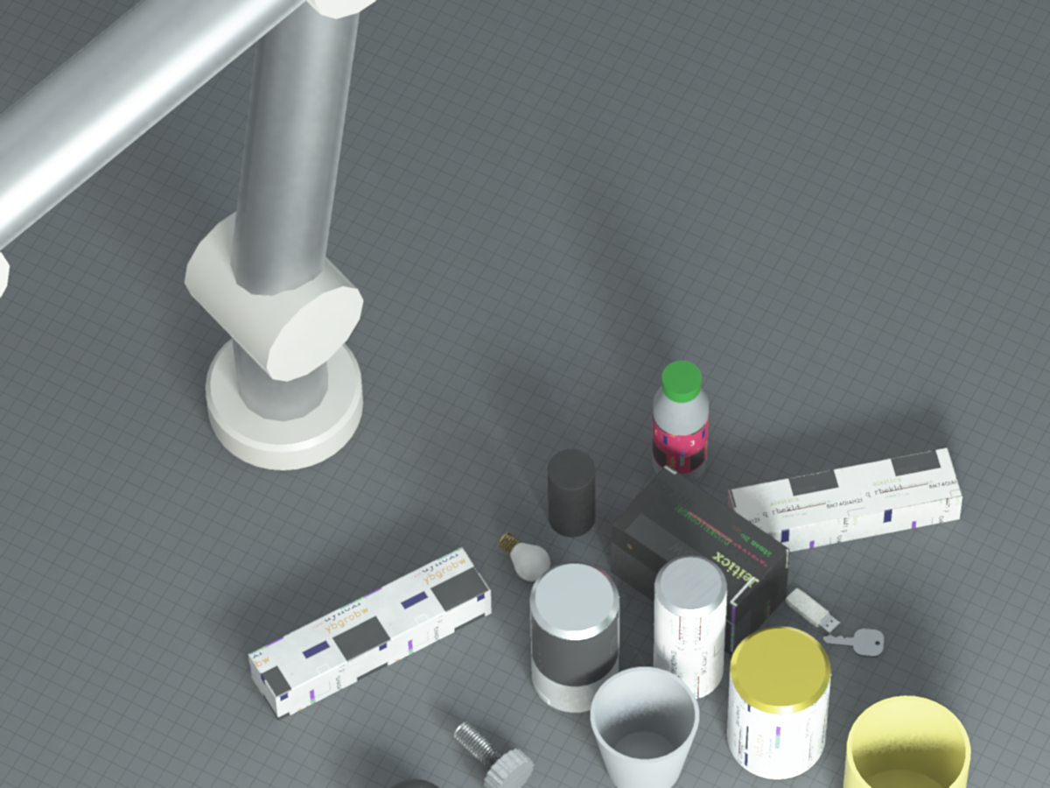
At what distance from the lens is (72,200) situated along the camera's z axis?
3898 millimetres

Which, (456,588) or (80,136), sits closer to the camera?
(80,136)

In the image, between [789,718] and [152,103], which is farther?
[789,718]

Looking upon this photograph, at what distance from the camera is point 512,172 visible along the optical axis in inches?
153.79

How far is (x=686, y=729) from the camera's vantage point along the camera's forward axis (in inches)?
140.99

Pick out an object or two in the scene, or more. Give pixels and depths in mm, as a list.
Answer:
- bottle (681,421): 3671 mm
- cup (644,727): 3622 mm

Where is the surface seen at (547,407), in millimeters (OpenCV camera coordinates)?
(18, 11, 3786)

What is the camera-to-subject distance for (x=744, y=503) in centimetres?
369.5

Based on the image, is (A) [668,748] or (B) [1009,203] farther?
(B) [1009,203]

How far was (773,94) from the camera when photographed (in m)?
3.944

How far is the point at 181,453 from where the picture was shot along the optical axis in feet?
12.360

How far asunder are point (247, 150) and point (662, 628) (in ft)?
1.541

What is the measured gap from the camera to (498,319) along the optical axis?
3.831 m

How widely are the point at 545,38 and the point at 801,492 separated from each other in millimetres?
503

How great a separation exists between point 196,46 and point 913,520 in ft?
2.467

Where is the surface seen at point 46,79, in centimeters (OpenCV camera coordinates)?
(-32.9, -21.6, 330.1)

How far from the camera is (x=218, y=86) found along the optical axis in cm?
395.6

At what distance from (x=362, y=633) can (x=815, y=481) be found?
1.219 ft
